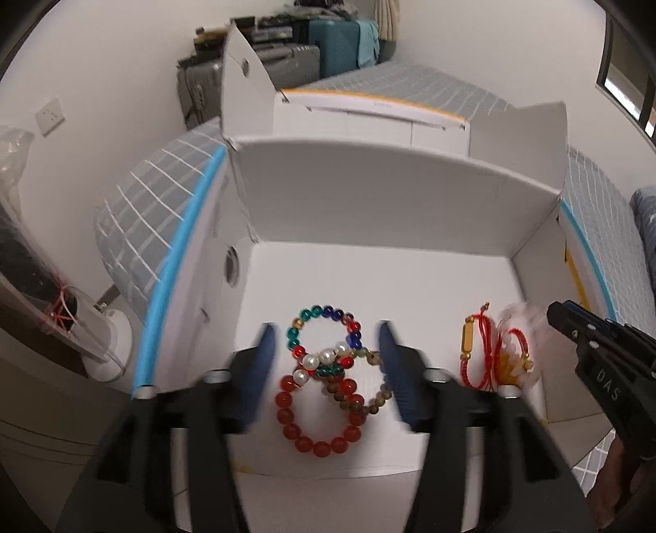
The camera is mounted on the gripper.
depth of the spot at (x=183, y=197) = 0.29 meters
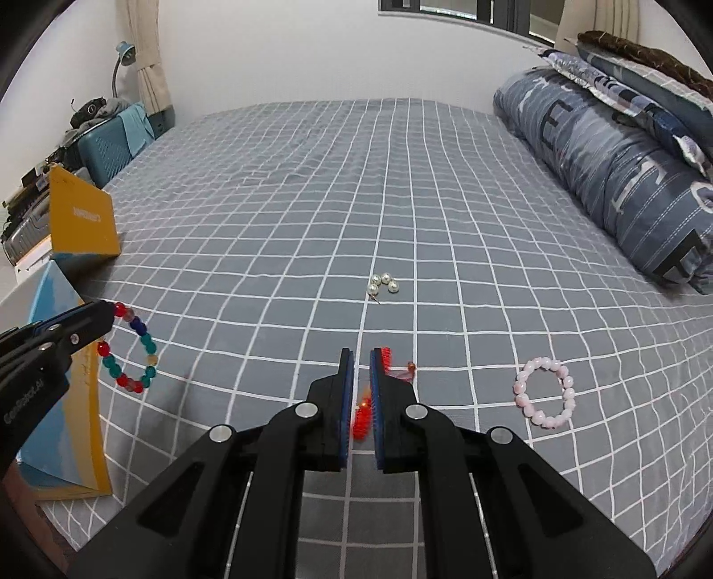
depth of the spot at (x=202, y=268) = 0.31 meters
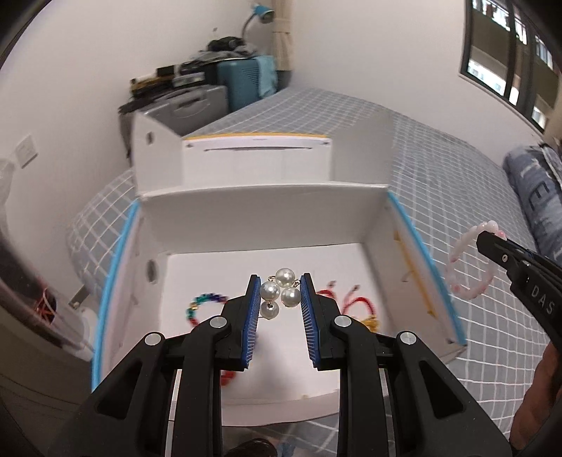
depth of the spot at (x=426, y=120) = 0.86 meters
